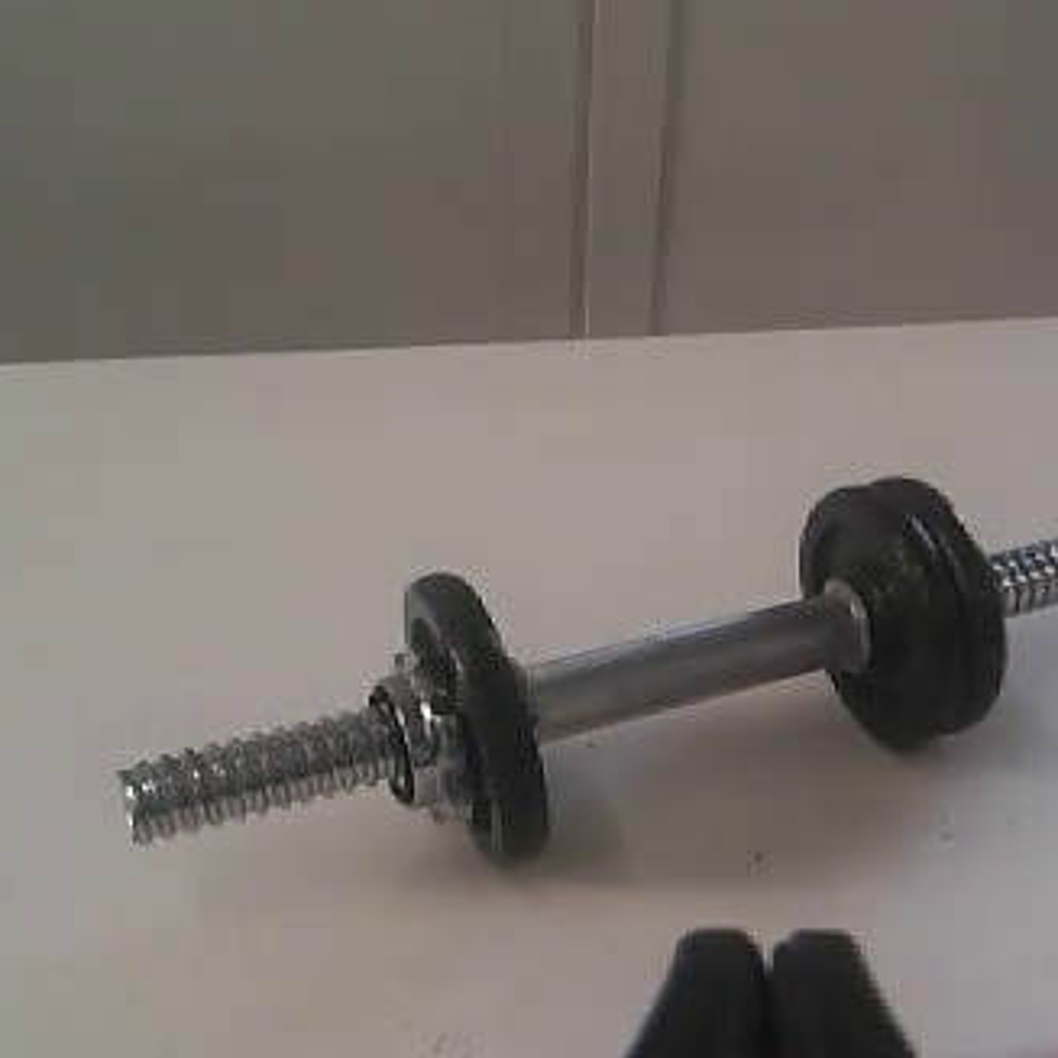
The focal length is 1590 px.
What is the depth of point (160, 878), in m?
0.488
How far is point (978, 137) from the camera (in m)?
1.268
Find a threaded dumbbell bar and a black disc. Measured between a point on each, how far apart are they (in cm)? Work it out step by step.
Threaded dumbbell bar: at (901, 616), depth ≈ 52.7 cm
Black disc: at (894, 541), depth ≈ 52.9 cm
Difference across the image ≈ 2.5 cm
Depth difference = 52.9 - 52.7 = 0.2 cm
Total distance = √(difference across the image² + depth difference²) = √(2.5² + 0.2²) = 2.5 cm
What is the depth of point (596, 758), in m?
0.555
